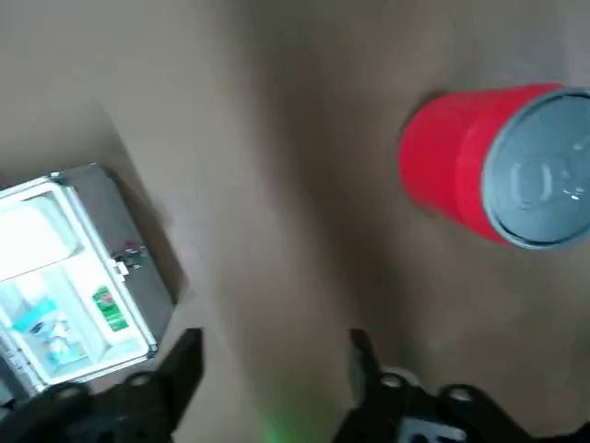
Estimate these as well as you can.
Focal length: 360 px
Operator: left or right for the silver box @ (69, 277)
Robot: left
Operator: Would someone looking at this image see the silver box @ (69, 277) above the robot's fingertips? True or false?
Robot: true
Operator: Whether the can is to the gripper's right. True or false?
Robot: true
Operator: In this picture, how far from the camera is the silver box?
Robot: 0.443 m
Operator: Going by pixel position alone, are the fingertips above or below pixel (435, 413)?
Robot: above
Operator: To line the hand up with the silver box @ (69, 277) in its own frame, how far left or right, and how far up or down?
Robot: left by 0.280 m, down by 0.049 m
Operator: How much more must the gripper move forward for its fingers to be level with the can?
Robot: 0.237 m
